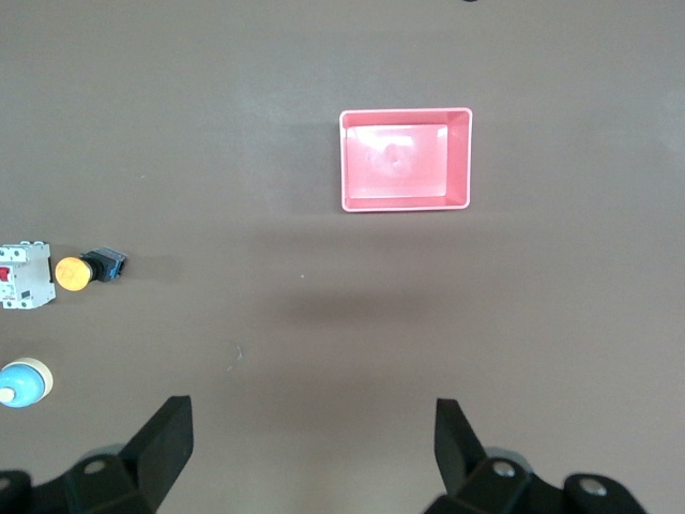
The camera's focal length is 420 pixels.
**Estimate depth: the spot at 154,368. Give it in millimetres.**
575

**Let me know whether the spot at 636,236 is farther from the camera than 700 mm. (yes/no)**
No.

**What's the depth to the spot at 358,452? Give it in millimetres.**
610

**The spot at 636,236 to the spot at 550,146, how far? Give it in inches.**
6.9

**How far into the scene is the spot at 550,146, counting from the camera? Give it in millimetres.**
527

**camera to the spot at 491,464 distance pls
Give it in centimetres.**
10.7

